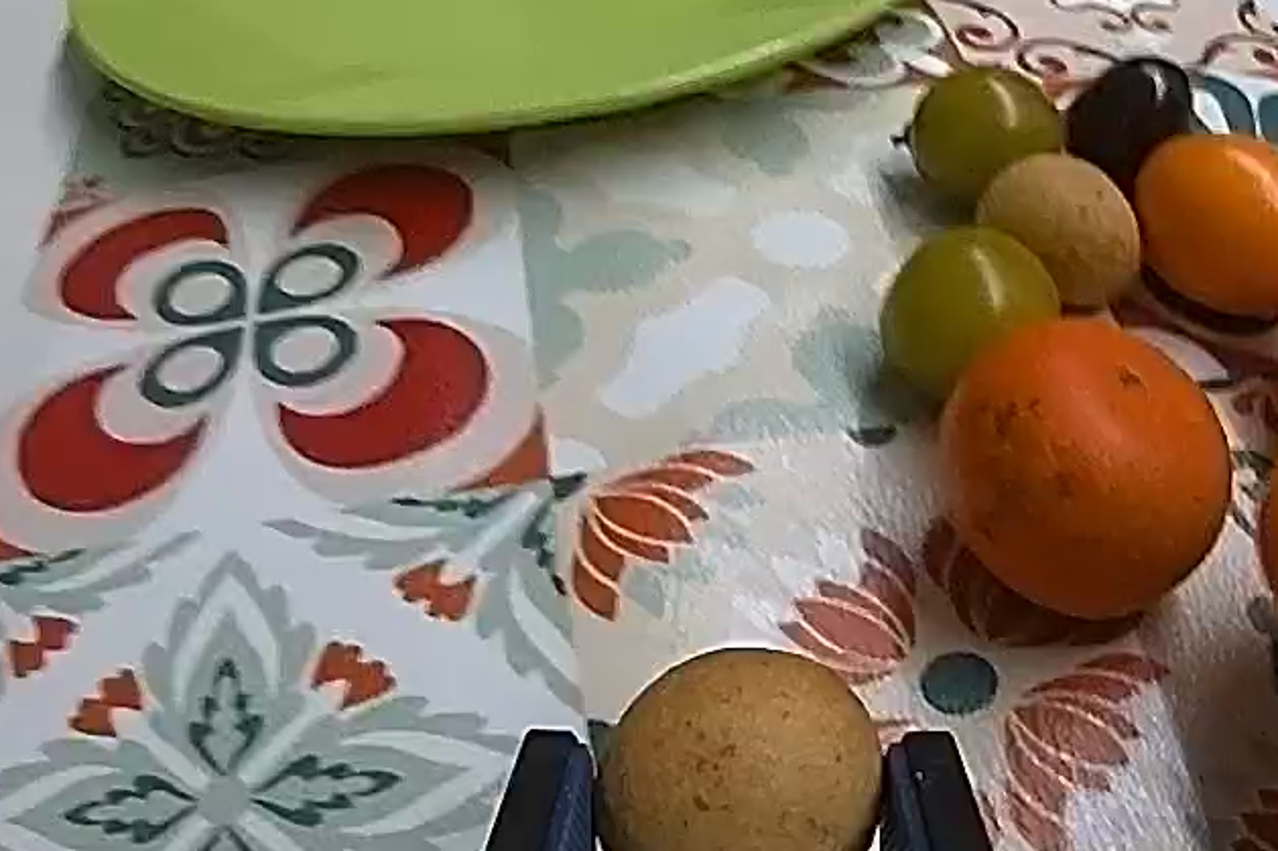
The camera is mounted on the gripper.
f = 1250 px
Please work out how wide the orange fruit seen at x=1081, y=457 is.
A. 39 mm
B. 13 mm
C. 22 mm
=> A
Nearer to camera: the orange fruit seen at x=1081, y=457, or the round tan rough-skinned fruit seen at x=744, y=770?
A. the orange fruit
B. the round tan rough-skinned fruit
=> B
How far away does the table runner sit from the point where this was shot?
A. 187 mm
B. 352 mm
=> A
